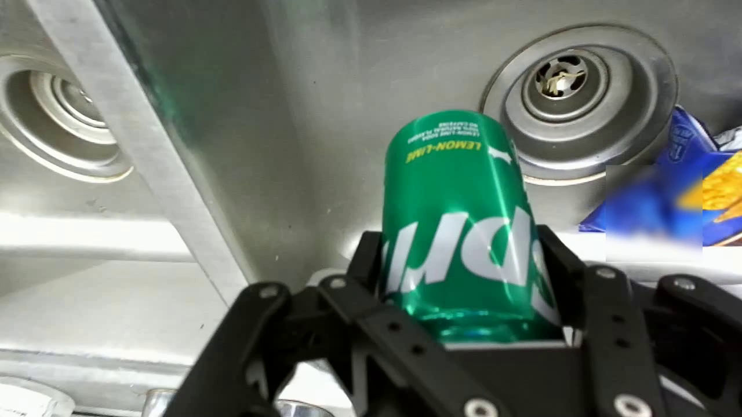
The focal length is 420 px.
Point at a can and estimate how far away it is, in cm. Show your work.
Pixel: (458, 190)
Edges: (382, 255), (532, 216)
Size in pixels = √((532 − 382)² + (255 − 216)²) = 155 px
True size ≈ 5.2 cm
Distance from the camera = focal length × true size / size in pixels = 420 × 5.2 / 155 = 14.1 cm
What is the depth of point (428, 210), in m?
0.14
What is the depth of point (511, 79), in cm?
26.1
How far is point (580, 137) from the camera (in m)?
0.31
